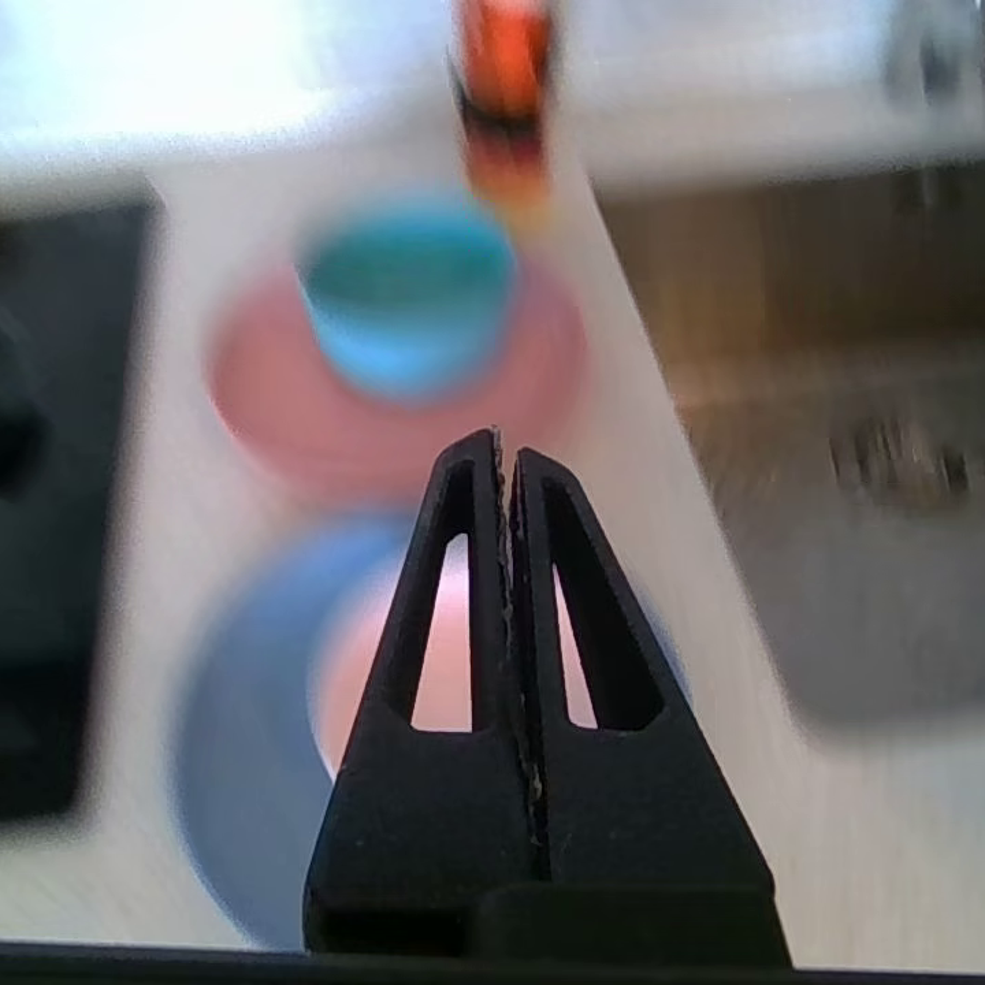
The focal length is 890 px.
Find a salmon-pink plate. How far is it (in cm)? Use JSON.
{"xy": [344, 442], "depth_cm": 44.2}
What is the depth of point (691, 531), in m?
0.41
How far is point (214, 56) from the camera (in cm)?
59.3
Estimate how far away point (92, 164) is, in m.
0.62
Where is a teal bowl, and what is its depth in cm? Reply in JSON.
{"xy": [411, 271], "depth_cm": 49.0}
